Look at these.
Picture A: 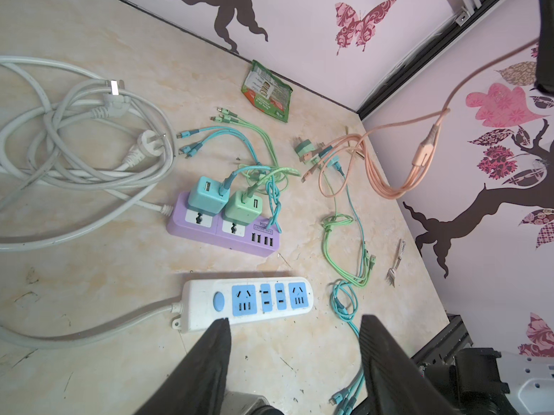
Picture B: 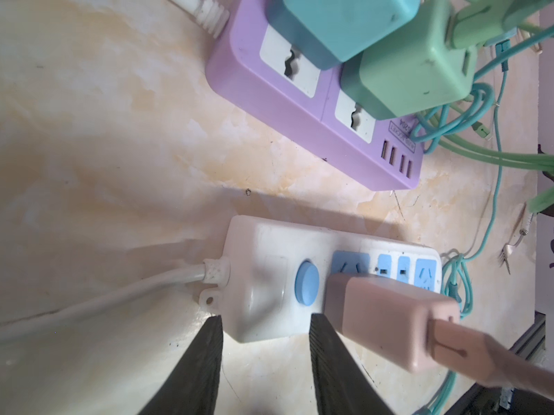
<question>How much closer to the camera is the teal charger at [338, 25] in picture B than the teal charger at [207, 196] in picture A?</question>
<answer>20 cm</answer>
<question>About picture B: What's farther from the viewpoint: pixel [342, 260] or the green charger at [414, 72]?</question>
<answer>Pixel [342, 260]</answer>
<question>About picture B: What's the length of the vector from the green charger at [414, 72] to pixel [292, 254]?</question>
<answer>Roughly 9 cm</answer>
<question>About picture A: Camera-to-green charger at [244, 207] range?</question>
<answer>Roughly 31 cm</answer>
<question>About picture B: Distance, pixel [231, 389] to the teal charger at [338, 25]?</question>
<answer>Roughly 17 cm</answer>
